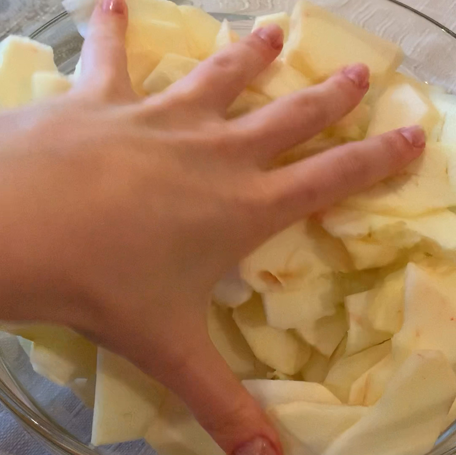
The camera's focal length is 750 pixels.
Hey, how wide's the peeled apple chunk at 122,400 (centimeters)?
2.8 centimeters
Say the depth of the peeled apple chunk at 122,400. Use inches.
12.8 inches
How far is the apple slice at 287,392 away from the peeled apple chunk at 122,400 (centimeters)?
7.1 centimeters
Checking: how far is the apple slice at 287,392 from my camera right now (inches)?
12.5 inches
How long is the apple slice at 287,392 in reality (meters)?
0.042 meters
